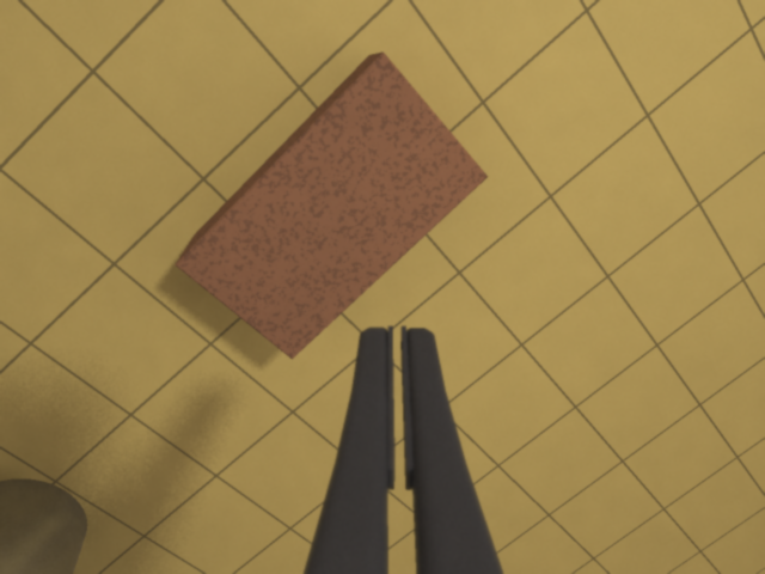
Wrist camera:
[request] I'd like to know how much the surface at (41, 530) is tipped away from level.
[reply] 86 degrees.
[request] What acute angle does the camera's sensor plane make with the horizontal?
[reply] 23 degrees.
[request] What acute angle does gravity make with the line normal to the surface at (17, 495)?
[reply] 84 degrees.
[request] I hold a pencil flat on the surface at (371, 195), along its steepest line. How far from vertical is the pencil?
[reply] 90 degrees.
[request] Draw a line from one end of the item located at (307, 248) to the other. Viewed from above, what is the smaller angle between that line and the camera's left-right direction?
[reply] 43 degrees.
